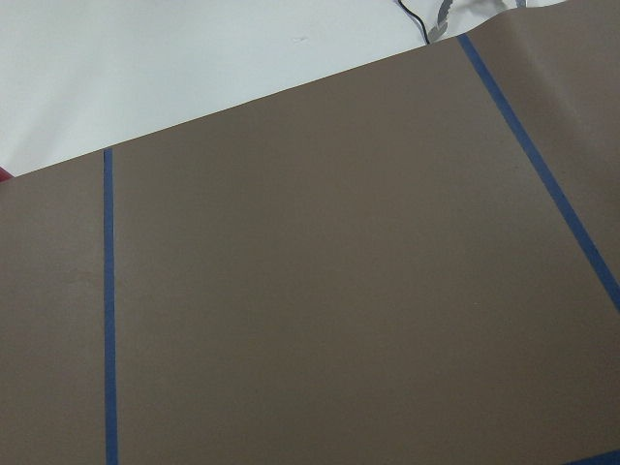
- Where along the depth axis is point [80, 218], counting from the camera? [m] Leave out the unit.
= 0.46
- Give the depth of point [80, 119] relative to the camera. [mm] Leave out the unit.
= 686
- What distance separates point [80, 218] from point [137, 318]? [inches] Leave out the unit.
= 5
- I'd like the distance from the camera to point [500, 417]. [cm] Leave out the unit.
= 31
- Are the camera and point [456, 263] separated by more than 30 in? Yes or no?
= no
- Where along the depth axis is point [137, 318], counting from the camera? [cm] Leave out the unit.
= 40
